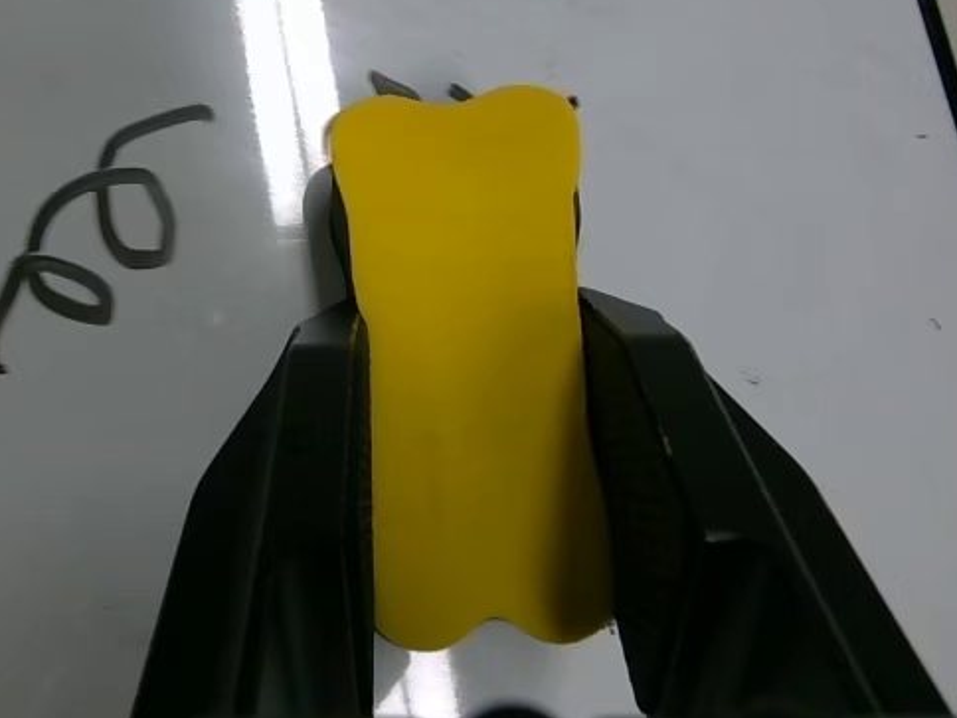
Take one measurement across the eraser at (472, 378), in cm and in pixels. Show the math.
Real size ≈ 6.0 cm
Edges: (451, 102), (491, 621)
Apparent size = √((491 - 451)² + (621 - 102)²) = 521 px
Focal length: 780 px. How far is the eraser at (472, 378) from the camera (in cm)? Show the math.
Depth = focal length × real size / apparent size = 780 × 6.0 / 521 = 9.0 cm
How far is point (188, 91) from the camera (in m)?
0.111
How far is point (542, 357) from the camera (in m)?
0.088
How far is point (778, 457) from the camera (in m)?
0.069
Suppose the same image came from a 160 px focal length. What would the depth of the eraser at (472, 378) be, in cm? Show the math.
Depth = focal length × real size / apparent size = 160 × 6.0 / 521 = 1.8 cm
